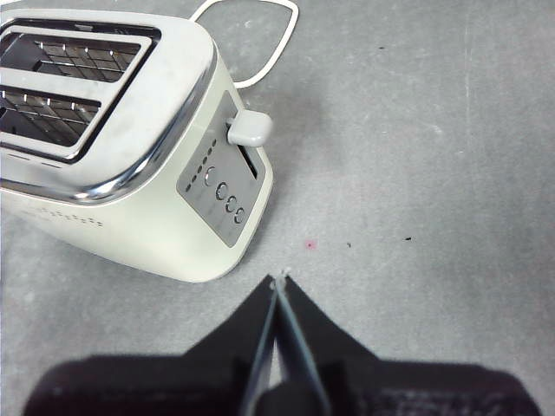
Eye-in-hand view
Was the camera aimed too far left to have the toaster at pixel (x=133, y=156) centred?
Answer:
no
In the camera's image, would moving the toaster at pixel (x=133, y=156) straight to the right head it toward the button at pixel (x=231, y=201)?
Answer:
yes
